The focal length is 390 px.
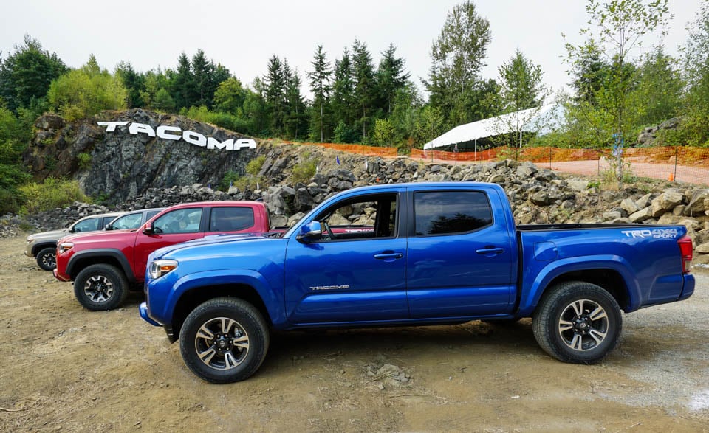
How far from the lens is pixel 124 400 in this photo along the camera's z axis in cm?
371

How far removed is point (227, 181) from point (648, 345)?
40478mm

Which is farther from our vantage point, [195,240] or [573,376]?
[195,240]

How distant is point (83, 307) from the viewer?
740cm

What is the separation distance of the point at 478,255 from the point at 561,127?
1967cm

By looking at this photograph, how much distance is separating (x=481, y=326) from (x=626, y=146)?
12.7 metres

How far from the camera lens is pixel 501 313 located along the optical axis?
13.5 feet

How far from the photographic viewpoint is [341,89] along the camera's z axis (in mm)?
52562

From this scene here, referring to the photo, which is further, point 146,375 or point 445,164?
point 445,164

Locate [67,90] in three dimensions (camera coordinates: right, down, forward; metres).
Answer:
(-30.20, -13.29, 41.16)

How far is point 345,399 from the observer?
11.8 feet

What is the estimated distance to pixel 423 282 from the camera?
3965 millimetres

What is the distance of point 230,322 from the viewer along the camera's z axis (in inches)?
155

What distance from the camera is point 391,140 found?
136 ft

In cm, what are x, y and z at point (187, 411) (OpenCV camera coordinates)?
(-148, 173, 346)

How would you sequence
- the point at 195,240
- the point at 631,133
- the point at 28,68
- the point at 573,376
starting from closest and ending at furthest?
the point at 573,376 < the point at 195,240 < the point at 631,133 < the point at 28,68

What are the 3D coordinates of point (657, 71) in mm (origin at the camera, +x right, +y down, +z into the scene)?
(24519, -11707, 31625)

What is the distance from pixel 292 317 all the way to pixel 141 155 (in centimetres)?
4286

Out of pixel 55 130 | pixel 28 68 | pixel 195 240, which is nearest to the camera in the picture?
pixel 195 240

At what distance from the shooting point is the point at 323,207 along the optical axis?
4203mm

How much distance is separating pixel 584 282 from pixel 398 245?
208cm

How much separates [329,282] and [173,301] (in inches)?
61.6

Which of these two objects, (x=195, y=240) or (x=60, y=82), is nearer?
(x=195, y=240)
